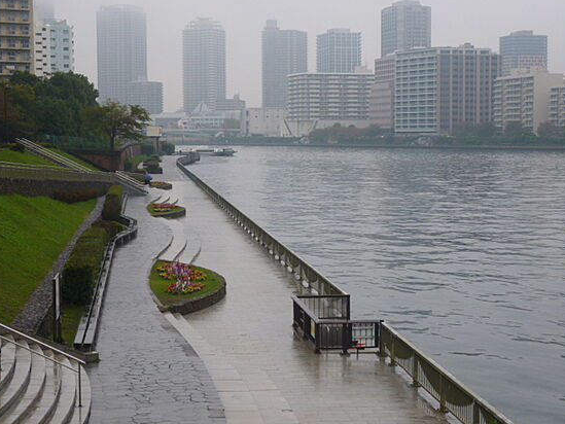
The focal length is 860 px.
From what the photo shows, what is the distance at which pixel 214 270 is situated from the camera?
39653 millimetres

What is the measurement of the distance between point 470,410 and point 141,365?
801cm

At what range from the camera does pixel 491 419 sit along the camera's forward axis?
16546 millimetres

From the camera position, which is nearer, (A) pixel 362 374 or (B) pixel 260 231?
(A) pixel 362 374

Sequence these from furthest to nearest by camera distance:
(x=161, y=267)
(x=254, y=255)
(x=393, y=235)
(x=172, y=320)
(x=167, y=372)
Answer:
1. (x=393, y=235)
2. (x=254, y=255)
3. (x=161, y=267)
4. (x=172, y=320)
5. (x=167, y=372)

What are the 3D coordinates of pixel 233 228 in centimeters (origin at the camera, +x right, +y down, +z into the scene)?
(-330, 114, 5714)

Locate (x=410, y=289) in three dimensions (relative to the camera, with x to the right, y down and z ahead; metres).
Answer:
(6.25, 3.81, 41.90)

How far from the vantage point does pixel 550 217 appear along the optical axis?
75661 mm

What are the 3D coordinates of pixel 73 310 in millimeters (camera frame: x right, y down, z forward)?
(-6734, 3168, 27524)

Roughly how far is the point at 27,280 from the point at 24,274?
75 centimetres

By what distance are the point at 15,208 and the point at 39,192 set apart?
31.0 feet

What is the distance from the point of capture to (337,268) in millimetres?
48395

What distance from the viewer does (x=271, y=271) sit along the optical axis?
39.5 meters

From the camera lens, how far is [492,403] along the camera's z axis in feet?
82.3

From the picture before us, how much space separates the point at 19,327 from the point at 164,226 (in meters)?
31.3

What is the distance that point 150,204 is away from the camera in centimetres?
7053

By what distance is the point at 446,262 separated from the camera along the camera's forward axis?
164ft

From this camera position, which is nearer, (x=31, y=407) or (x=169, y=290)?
(x=31, y=407)

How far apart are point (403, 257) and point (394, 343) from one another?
1162 inches

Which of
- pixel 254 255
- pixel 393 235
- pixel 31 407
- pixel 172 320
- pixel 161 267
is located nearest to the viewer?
pixel 31 407

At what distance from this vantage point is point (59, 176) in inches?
2290

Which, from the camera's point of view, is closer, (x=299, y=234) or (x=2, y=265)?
(x=2, y=265)

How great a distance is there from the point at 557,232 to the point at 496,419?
52.0 meters
